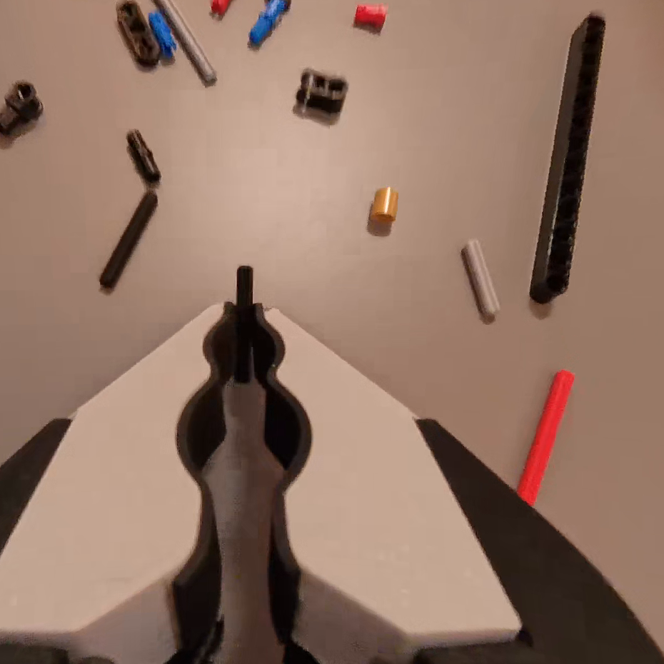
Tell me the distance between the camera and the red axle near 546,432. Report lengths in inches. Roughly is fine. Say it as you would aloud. Seven inches
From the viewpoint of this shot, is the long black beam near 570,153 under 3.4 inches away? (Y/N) N
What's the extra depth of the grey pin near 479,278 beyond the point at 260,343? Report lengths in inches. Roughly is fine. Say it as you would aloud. Two inches
